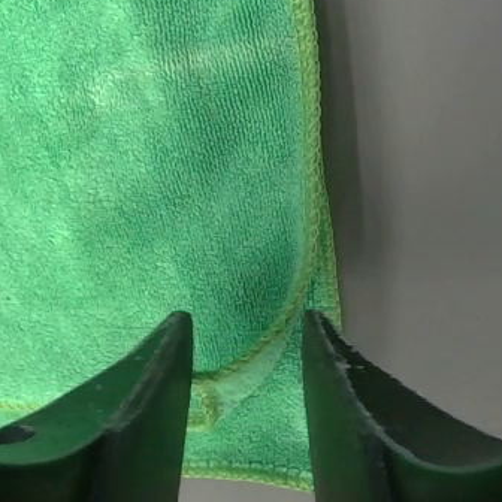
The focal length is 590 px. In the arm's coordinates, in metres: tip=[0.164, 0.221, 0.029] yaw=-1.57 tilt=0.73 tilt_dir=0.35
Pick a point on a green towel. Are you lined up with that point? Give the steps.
Green towel: at (50, 82)
Going straight down, the gripper lands at: (265, 305)
Error right in the picture ~ -0.065 m
Error up in the picture ~ 0.062 m
Picture right, in the arm's axes = (cos(yaw), sin(yaw)) = (cos(-1.57), sin(-1.57)) = (0.001, -1.000)
Picture up, in the arm's axes = (-sin(yaw), cos(yaw)) = (1.000, 0.001)
Move = error right * picture right + error up * picture up = -0.065 * (0.001, -1.000) + 0.062 * (1.000, 0.001) = (0.062, 0.065) m
New position = tip + move = (0.164, 0.221) + (0.062, 0.065) = (0.226, 0.286) m
Length of the move = sqrt(0.062**2 + 0.065**2) = 0.090 m
Lined up (within 0.02 m)? 0.090 >= 0.02, so no
